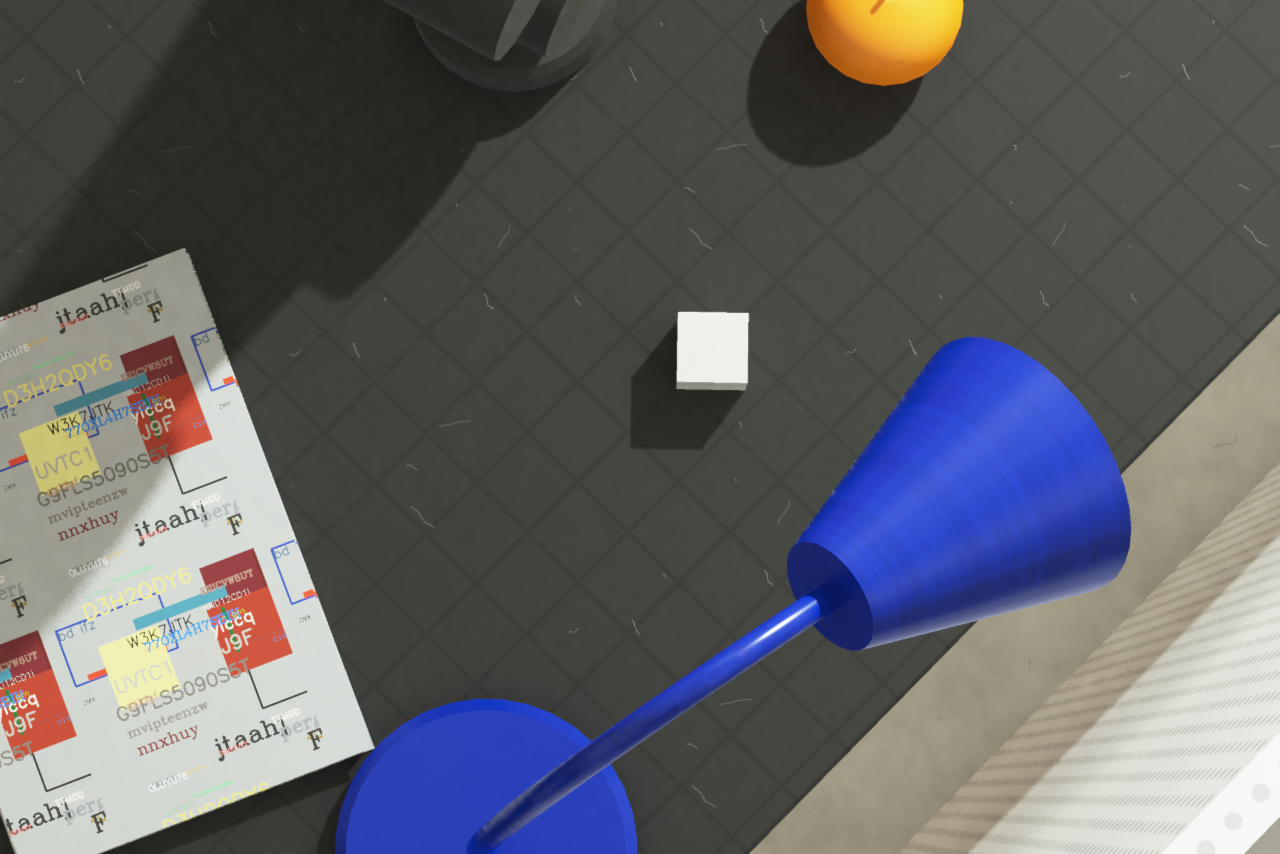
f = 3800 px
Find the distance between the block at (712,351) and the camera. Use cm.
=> 164 centimetres.
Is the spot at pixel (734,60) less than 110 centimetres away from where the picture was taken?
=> No.
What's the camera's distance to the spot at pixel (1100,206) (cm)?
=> 168 centimetres.
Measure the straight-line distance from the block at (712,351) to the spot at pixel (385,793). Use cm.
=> 24 centimetres.
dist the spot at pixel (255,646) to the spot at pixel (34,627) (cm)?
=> 10 centimetres.
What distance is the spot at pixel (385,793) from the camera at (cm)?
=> 164 centimetres.
